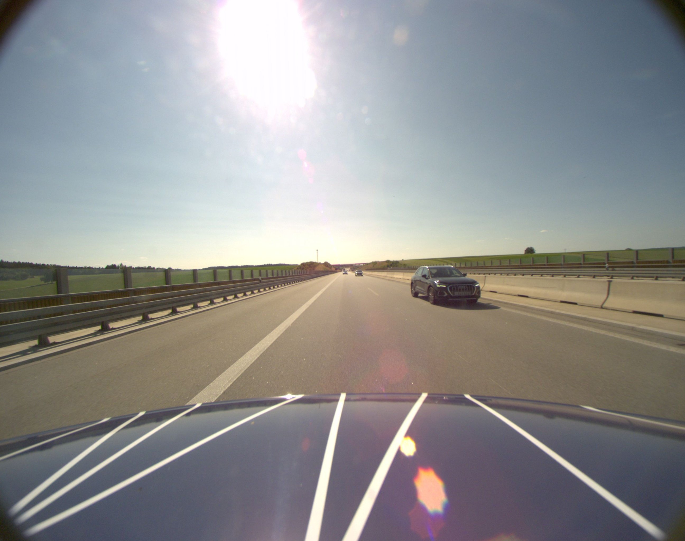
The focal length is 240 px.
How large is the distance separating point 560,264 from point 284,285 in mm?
29139

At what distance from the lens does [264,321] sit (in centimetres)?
819

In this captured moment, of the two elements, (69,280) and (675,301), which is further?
(69,280)

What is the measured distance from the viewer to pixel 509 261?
32370mm

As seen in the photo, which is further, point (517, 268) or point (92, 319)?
point (517, 268)

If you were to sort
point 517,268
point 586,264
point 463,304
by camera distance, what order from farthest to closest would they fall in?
point 517,268, point 586,264, point 463,304

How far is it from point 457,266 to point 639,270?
3059cm

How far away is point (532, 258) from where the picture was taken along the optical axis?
28420 millimetres

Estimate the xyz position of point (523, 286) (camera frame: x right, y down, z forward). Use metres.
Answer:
(7.55, 0.54, 10.13)

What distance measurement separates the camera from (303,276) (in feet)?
126

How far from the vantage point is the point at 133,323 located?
8.13 m

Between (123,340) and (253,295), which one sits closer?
(123,340)

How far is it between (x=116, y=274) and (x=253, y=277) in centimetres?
1228

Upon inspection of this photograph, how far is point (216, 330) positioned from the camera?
280 inches

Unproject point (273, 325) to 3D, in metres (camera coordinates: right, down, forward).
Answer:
(-2.20, 1.64, 7.49)

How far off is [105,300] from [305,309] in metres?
6.63

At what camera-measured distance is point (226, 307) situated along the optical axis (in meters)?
11.7

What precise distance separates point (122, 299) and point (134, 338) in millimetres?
3004

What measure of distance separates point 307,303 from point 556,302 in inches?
392

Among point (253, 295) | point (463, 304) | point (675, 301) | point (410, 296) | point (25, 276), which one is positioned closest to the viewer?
point (675, 301)

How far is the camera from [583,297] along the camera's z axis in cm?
757

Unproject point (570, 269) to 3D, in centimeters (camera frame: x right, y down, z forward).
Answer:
(2229, -38, 2364)

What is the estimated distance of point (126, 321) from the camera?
6.91 metres
